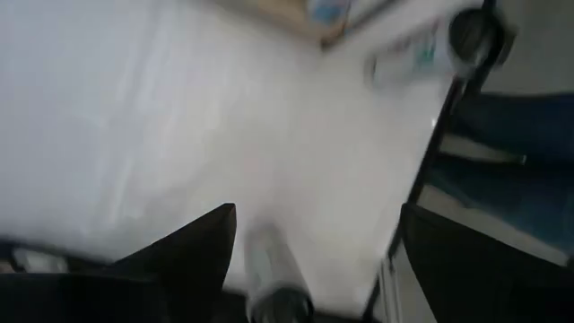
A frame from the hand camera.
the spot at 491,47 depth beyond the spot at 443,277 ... 165 mm.
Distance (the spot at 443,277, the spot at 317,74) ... 331 mm.
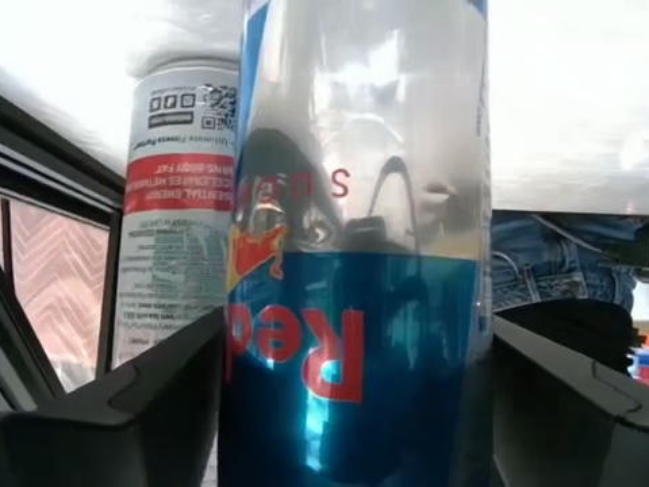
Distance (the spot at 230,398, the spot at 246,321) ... 15 mm.
